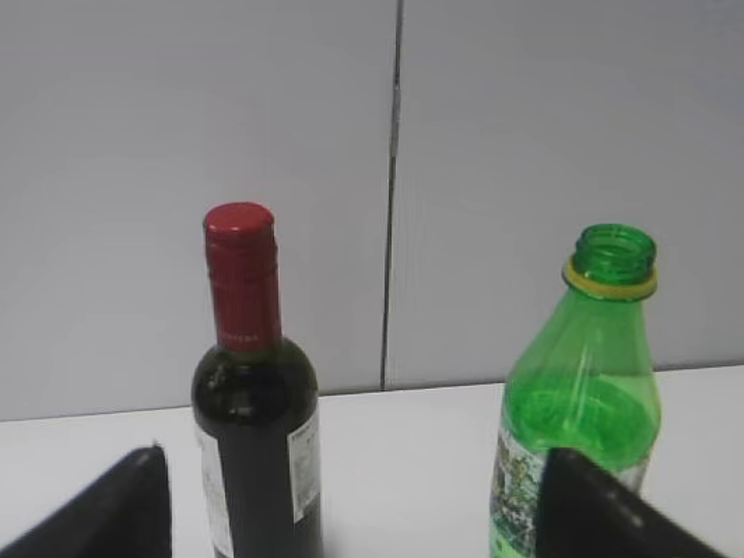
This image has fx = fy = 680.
distance gripper fingertips→the wine bottle at (253, 381) (inches)?
7.2 inches.
